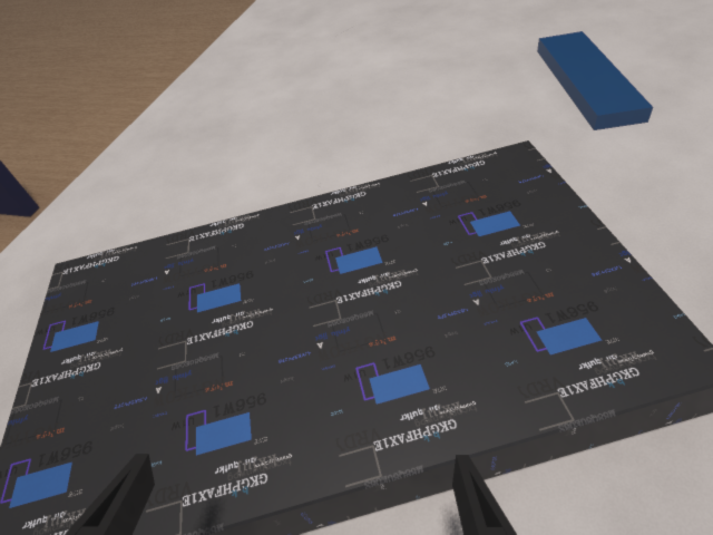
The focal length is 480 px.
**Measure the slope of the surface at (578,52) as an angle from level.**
0 degrees.

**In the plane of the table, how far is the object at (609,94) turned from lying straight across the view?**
87 degrees.

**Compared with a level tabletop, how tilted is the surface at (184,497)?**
0 degrees.

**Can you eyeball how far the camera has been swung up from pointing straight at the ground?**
43 degrees.

